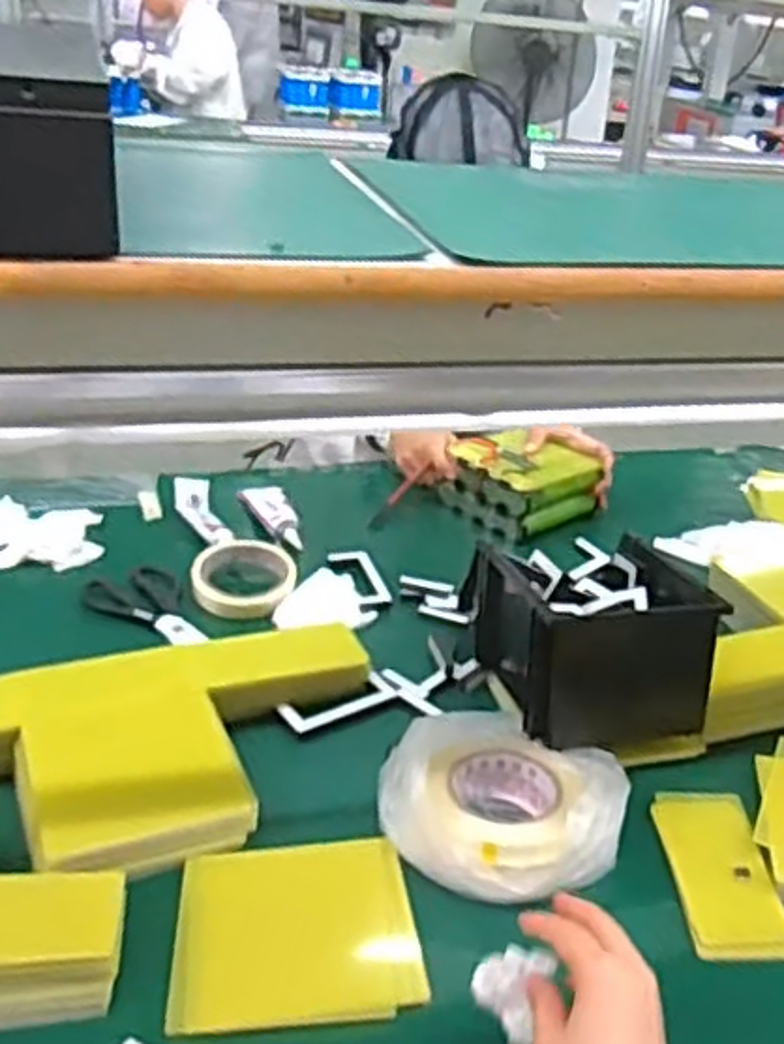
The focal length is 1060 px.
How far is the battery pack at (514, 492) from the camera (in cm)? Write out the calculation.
Edge pixels: (444, 485), (605, 485)
Actual size ≈ 19.2 cm
Size in the image = 605 - 444 = 161 px
Distance from the camera = focal length * actual size / size in the image = 1060 * 19.2 / 161 = 126.4 cm
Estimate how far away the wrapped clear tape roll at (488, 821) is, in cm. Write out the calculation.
Edge pixels: (377, 810), (627, 810)
Actual size ≈ 18.7 cm
Size in the image = 627 - 377 = 250 px
Distance from the camera = focal length * actual size / size in the image = 1060 * 18.7 / 250 = 79.3 cm
